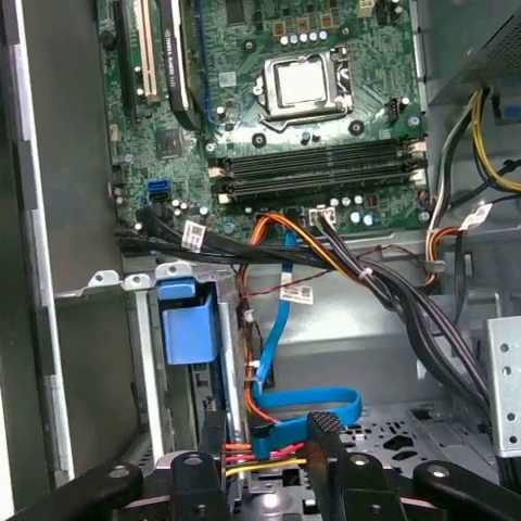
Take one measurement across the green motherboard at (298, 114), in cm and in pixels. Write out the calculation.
Real span ≈ 24.7 cm
Endpoints: (108, 122), (420, 110)
Apparent span = √((420 - 108)² + (122 - 110)²) = 312 px
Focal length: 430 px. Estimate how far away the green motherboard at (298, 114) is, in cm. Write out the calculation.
Distance from the camera = focal length × real span / apparent span = 430 × 24.7 / 312 = 34.0 cm
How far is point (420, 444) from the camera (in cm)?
29.5
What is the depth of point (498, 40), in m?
0.238
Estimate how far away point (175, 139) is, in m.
0.345
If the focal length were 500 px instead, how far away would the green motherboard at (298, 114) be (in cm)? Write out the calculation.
Distance from the camera = focal length × real span / apparent span = 500 × 24.7 / 312 = 39.6 cm
